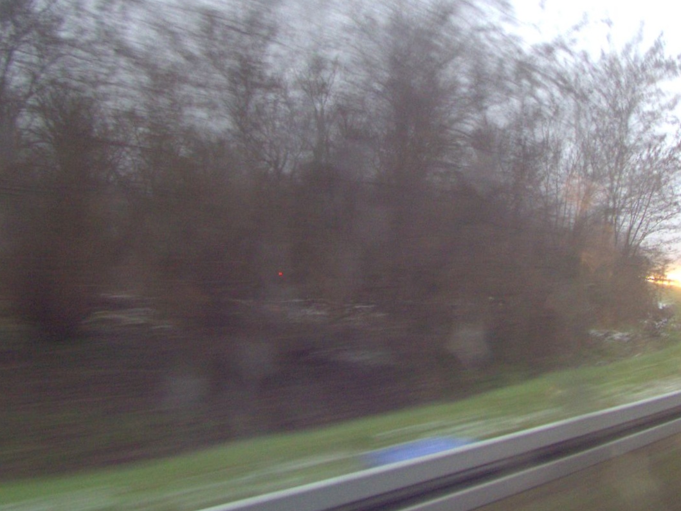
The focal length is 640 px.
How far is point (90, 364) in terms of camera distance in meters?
11.0

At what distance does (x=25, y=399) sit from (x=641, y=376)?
26.2ft

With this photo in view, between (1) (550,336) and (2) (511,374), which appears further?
(1) (550,336)

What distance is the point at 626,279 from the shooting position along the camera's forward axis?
2650 centimetres

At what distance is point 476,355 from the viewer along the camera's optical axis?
46.5 feet

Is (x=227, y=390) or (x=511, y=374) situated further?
(x=511, y=374)

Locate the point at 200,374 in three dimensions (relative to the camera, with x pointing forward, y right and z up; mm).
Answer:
(10249, -2190, -1802)

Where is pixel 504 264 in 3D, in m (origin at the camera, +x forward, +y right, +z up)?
(15.27, 4.01, -0.21)

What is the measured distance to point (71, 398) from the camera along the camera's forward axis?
364 inches

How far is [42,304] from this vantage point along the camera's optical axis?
11994 mm

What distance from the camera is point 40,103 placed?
261 inches

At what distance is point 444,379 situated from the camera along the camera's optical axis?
490 inches

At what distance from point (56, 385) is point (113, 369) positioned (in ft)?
3.14

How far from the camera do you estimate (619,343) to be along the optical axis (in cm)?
1943

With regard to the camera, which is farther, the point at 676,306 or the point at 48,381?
the point at 676,306

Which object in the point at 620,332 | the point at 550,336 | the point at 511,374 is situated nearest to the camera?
the point at 511,374

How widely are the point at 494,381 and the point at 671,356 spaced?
505 centimetres

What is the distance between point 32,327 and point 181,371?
3.33m

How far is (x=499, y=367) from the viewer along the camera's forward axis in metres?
13.8

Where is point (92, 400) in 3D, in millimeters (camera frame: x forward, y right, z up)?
(9134, -3411, -1942)

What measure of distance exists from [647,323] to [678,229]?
750cm

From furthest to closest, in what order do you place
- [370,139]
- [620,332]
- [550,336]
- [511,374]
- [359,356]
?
[620,332]
[550,336]
[511,374]
[359,356]
[370,139]

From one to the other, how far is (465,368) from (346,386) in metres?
2.75
